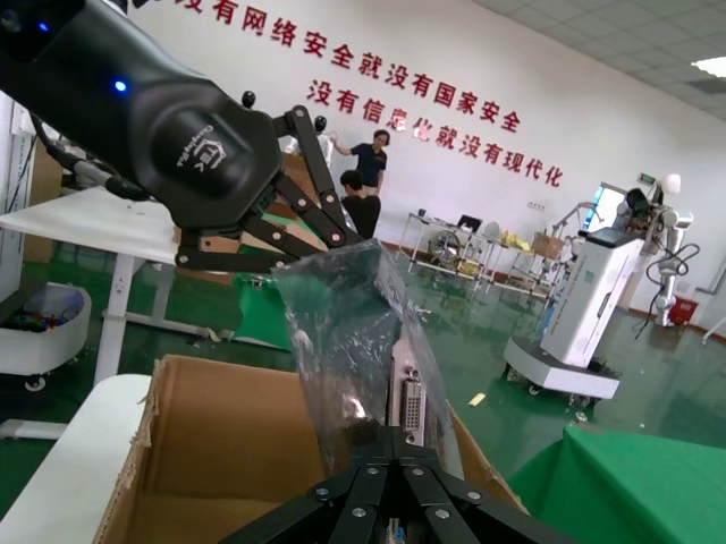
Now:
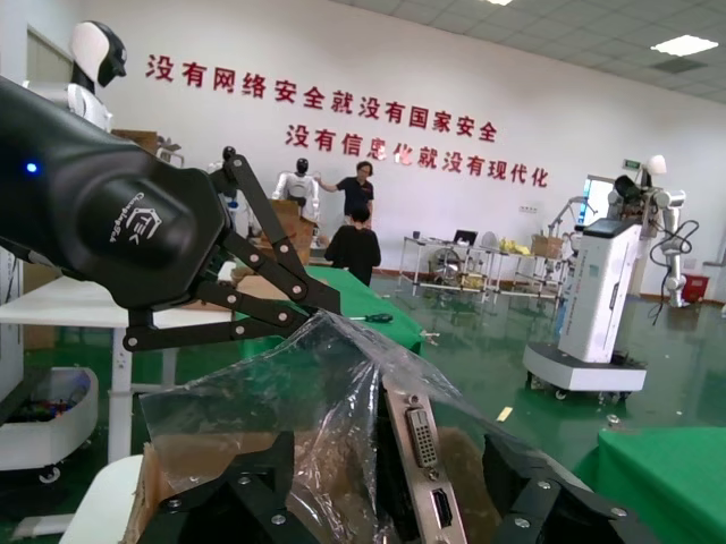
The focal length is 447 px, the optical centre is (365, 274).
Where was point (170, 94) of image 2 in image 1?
[197, 26]
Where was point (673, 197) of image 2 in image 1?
[680, 218]
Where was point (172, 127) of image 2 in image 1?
[195, 61]
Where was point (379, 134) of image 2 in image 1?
[402, 104]
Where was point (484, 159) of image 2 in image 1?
[503, 148]
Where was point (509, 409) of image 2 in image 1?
[482, 396]
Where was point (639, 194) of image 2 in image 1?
[648, 209]
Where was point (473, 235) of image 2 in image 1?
[477, 222]
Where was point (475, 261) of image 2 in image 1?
[475, 248]
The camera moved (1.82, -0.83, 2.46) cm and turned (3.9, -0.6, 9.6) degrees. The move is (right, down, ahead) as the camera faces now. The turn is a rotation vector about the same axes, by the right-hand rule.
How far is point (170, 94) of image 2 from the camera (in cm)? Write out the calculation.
Match in image 1: (197, 26)
Lens distortion: small
Without the rotation = (197, 26) rotated by (-3.9, 0.6, -9.6) degrees = (173, 95)
Shift in x = 173 - 170 = 3 px, too small to triangulate
Depth by eye ~ 506.5 cm
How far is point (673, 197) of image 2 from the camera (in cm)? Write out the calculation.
Match in image 1: (680, 218)
Lens distortion: small
Without the rotation = (680, 218) rotated by (-3.9, 0.6, -9.6) degrees = (673, 196)
Shift in y = 196 - 197 = -1 px, too small to triangulate
Depth by eye ~ 269.1 cm
